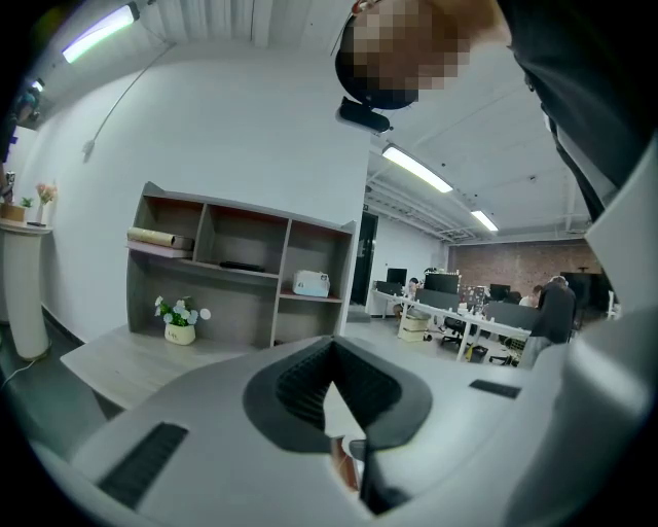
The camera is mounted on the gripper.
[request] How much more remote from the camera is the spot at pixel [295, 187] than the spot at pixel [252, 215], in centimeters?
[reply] 10.9 centimetres more distance.
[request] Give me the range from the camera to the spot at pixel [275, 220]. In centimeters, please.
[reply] I'd estimate 55.5 centimetres.
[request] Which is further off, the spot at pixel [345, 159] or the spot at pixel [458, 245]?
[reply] Looks like the spot at pixel [458, 245].
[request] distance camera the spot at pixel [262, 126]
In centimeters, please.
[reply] The camera is 56.1 centimetres from the spot at pixel [262, 126].
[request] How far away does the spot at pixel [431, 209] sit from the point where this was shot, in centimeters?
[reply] The camera is 299.0 centimetres from the spot at pixel [431, 209].
